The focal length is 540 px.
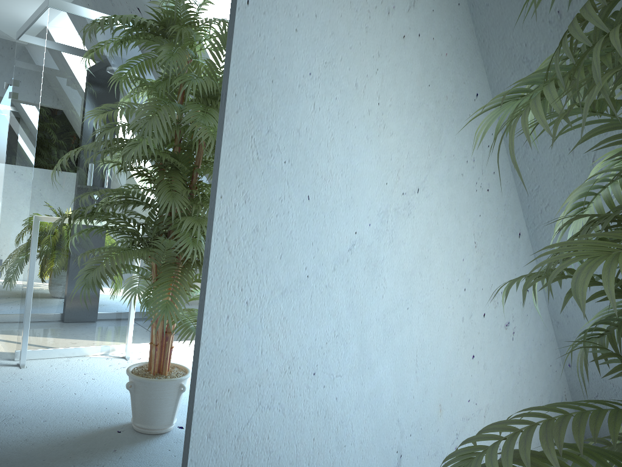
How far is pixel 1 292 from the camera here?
1088 millimetres

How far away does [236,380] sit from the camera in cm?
143

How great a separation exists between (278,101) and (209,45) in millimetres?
227

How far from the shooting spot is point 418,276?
1.84 m

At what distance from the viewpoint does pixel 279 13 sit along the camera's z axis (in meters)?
1.41

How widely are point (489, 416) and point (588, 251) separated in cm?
180

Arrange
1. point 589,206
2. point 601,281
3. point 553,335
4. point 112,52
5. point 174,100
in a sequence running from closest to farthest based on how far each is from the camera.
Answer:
1. point 589,206
2. point 112,52
3. point 174,100
4. point 601,281
5. point 553,335

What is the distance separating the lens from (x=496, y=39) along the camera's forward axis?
1864 millimetres

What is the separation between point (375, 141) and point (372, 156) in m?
0.05

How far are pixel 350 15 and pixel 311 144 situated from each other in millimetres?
396

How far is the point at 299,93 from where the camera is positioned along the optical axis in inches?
57.9

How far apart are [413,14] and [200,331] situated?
3.84 ft

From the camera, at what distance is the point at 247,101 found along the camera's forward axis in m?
1.37

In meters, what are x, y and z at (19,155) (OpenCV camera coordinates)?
(-0.59, -0.16, 1.08)

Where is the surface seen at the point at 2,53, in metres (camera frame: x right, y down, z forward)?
(-0.60, -0.35, 1.05)

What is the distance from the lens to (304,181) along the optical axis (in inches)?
59.3

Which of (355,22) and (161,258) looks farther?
(355,22)

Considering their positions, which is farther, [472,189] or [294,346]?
[472,189]

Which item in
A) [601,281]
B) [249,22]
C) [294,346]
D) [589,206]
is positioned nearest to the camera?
[589,206]

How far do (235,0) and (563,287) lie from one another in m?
1.75

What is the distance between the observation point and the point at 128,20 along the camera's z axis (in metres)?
1.19

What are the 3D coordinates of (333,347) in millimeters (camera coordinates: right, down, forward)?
(69, 345, 1632)
